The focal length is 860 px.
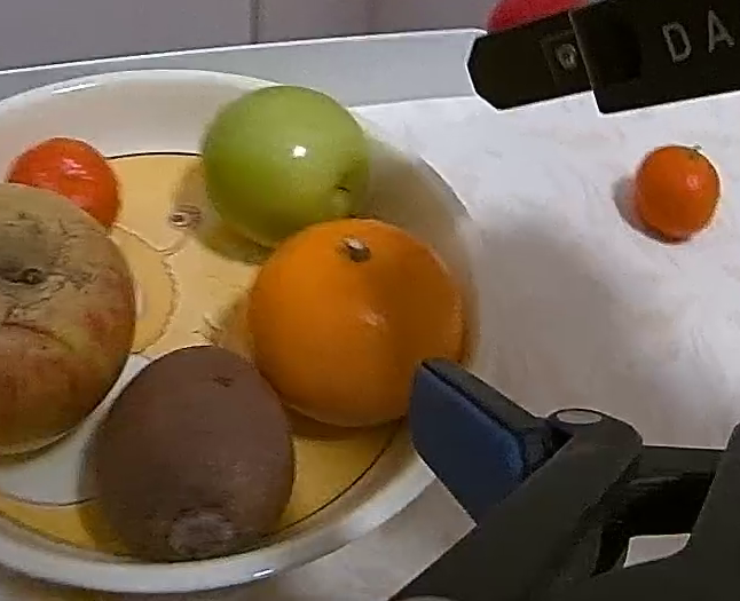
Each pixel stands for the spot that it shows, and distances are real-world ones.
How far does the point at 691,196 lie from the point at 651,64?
0.698 ft

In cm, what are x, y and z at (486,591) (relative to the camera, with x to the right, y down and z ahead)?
(1.1, 2.5, 7.2)

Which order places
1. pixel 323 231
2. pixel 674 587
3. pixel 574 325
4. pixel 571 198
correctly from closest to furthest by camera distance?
pixel 674 587 → pixel 323 231 → pixel 574 325 → pixel 571 198

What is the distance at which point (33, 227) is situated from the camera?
0.668 ft

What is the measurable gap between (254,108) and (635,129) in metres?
0.195

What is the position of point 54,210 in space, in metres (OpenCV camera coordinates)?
(-0.082, -0.023, 0.211)

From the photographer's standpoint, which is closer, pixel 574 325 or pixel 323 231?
pixel 323 231

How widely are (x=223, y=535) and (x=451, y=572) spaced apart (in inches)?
4.89

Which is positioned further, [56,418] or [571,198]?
[571,198]

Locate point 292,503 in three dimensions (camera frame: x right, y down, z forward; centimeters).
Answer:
(-1.9, 5.5, 22.7)

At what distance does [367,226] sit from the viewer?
234 millimetres

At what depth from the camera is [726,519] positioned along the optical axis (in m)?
0.082

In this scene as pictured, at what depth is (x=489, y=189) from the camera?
33.6 centimetres

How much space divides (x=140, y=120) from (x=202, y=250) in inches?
2.33

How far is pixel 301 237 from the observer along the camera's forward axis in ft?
0.755

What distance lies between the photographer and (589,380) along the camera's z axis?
11.01 inches

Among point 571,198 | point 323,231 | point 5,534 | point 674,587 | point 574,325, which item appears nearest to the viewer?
point 674,587

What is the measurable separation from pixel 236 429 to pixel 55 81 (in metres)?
0.172

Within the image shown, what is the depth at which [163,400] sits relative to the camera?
0.661 ft

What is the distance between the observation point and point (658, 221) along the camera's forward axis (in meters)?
0.322

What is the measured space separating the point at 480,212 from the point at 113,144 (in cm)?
14.2

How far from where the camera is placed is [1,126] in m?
0.278

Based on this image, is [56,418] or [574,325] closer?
[56,418]
